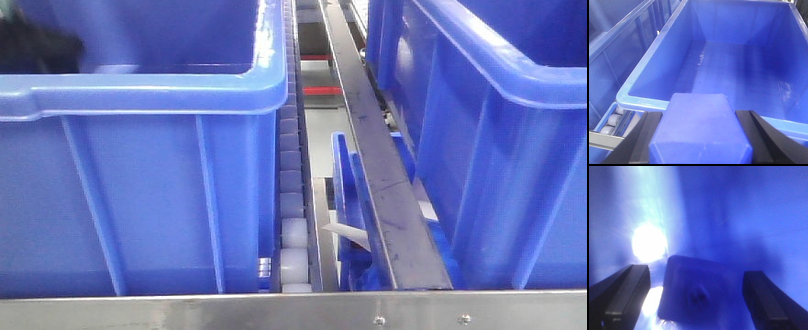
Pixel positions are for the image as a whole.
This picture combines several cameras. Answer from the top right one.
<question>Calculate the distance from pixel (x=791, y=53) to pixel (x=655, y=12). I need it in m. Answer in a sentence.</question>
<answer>The actual distance between pixel (x=791, y=53) and pixel (x=655, y=12) is close to 0.478 m.</answer>
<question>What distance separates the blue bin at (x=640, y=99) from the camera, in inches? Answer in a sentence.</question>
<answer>The depth of the blue bin at (x=640, y=99) is 10.7 in.</answer>
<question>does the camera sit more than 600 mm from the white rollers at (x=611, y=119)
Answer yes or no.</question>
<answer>no</answer>
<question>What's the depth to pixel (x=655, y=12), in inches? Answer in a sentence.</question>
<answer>Relative to the camera, pixel (x=655, y=12) sits at a depth of 24.8 in.</answer>
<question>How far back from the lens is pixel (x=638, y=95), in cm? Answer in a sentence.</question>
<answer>Pixel (x=638, y=95) has a depth from the camera of 31.6 cm.</answer>
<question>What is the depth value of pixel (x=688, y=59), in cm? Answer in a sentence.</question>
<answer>The distance from the camera to pixel (x=688, y=59) is 59.8 cm.</answer>
